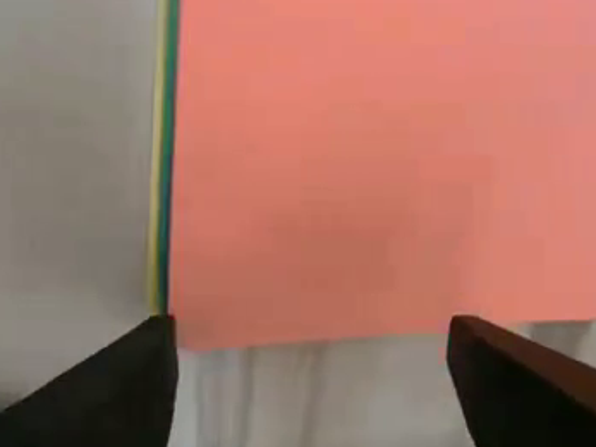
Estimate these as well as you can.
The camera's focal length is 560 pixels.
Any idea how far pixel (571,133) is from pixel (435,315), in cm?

Just about 5.3cm.

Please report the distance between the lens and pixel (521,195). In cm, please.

Around 13.6cm.

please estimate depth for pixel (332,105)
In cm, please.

It's 11.4cm away.

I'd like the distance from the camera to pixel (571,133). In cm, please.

13.5cm from the camera.

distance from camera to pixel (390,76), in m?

It's about 0.116m away.

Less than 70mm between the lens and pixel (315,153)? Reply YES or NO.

NO

